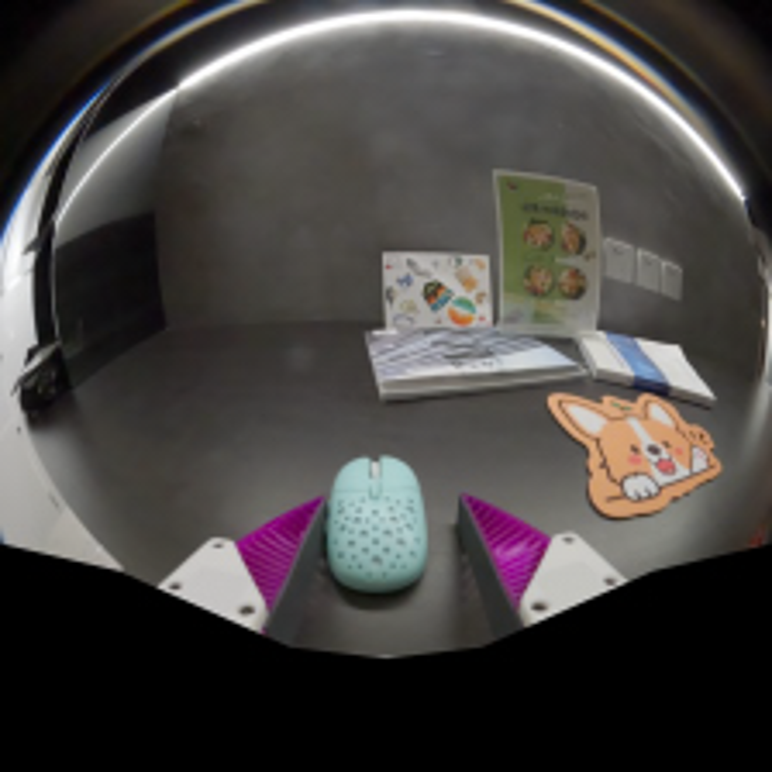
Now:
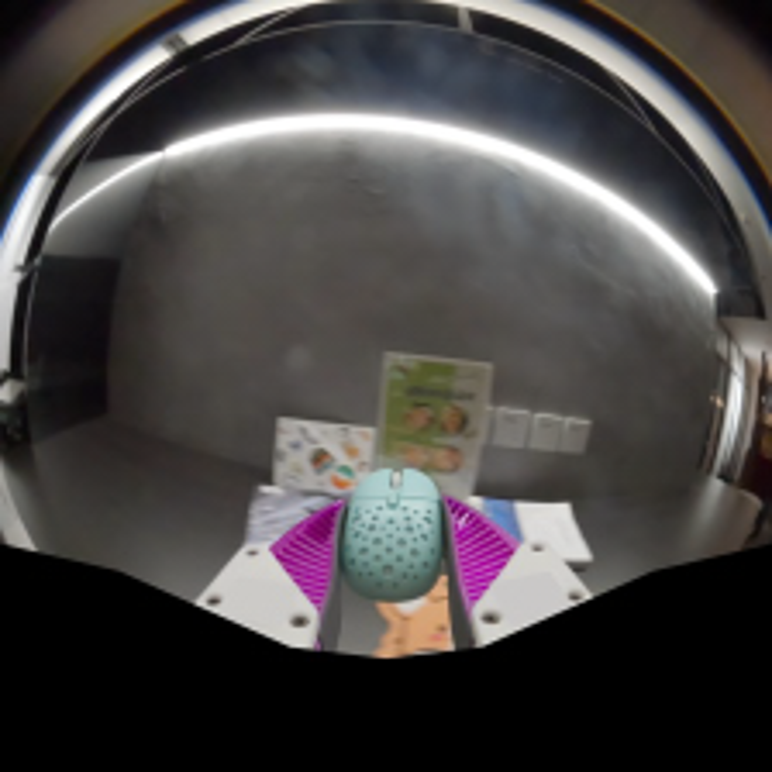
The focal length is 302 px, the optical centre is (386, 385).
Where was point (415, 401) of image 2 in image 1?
[532, 217]
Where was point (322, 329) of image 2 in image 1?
[413, 161]
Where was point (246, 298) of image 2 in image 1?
[319, 150]
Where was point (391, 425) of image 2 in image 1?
[510, 244]
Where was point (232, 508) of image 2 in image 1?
[343, 356]
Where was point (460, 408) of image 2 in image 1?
[576, 227]
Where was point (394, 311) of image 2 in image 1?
[487, 141]
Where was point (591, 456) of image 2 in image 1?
[686, 306]
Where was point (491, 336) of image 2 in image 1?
[584, 168]
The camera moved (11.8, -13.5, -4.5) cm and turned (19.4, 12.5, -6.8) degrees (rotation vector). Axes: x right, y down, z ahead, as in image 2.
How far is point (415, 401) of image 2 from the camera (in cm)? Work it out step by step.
Same point in image 1: (532, 217)
Lens distortion: too large to triangulate
Estimated depth ≈ 58.6 cm
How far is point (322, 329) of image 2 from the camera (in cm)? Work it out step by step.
Same point in image 1: (413, 161)
Lens distortion: too large to triangulate
Estimated depth ≈ 64.6 cm
